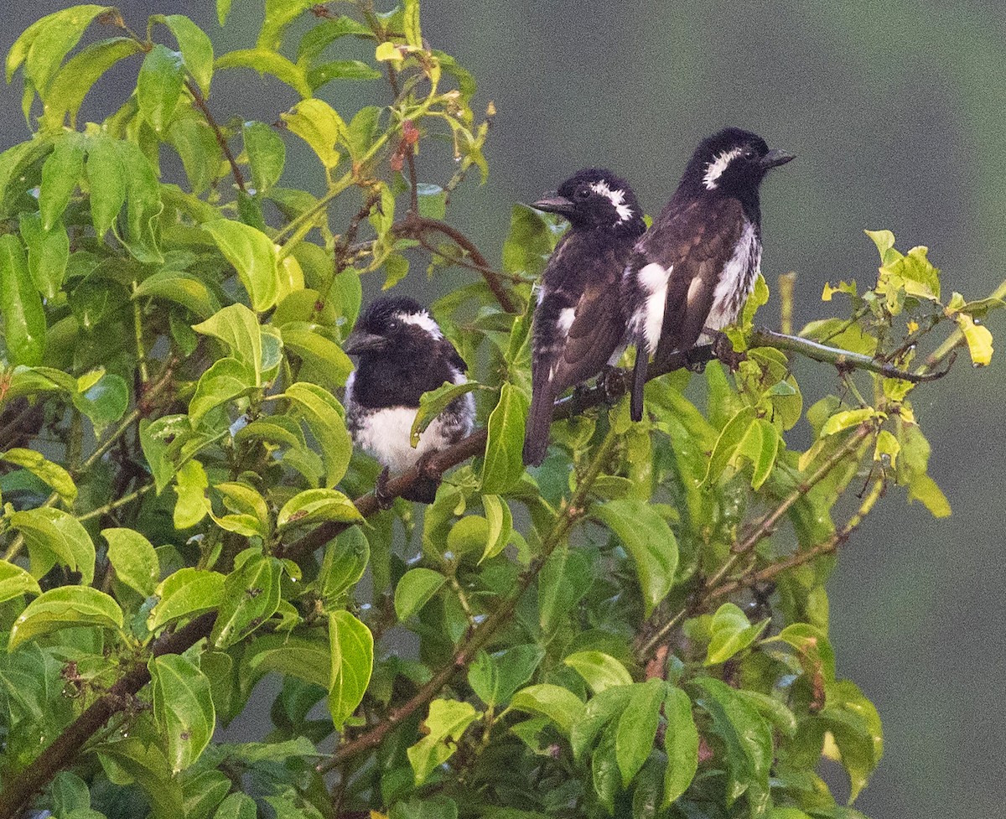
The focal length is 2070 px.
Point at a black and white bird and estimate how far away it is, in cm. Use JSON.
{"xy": [580, 292], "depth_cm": 116.4}
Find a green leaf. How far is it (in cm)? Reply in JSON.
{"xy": [348, 665], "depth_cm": 92.3}
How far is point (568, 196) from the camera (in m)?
1.27
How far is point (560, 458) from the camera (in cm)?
110.9
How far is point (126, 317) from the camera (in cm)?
108.5
